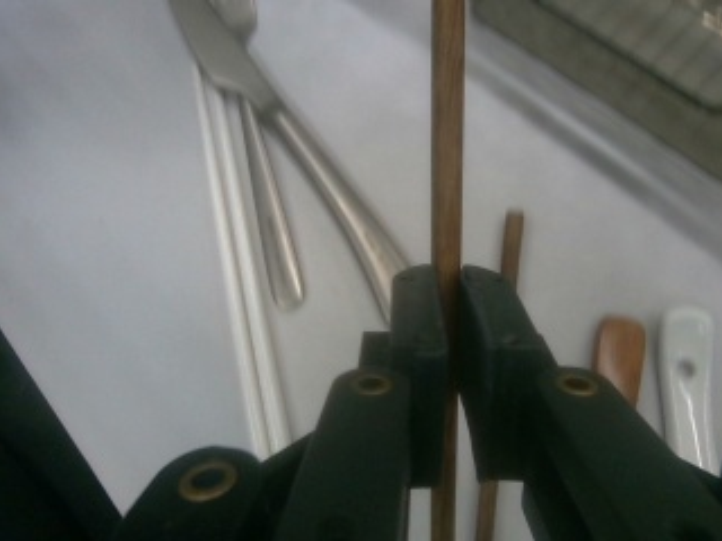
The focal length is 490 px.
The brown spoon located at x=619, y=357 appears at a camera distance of 16 cm.
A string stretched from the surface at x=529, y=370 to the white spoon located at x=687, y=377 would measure 12 cm.
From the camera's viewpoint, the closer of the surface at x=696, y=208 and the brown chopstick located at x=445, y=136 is the brown chopstick located at x=445, y=136.
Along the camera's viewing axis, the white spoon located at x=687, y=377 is 16 cm out.
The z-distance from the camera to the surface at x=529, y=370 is 7 cm.
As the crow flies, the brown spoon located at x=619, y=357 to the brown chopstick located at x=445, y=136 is 12 cm.
